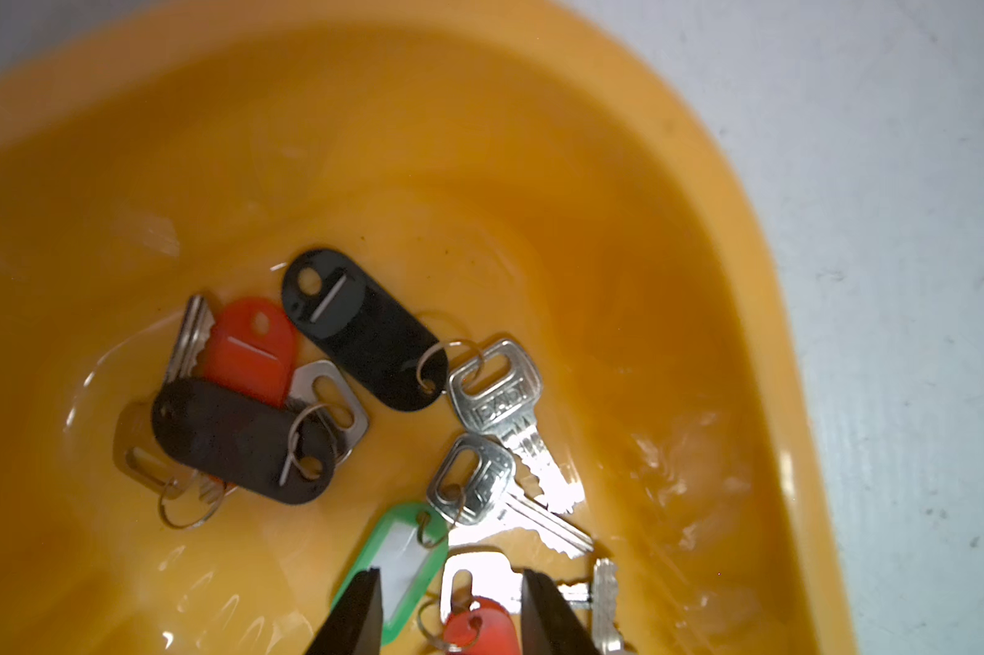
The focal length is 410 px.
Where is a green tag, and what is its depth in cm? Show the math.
Position in the image: (403, 569)
Edge pixels: (362, 547), (427, 587)
Size in pixels = √((427 − 362)² + (587 − 547)²) = 76 px
Physical size ≈ 2.2 cm
Depth = focal length × physical size ÷ size in pixels = 410 × 2.2 ÷ 76 = 11.9 cm
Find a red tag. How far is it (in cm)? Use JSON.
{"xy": [485, 634], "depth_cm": 12.5}
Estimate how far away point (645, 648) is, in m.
0.131
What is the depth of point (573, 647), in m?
0.070
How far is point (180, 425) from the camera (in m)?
0.106
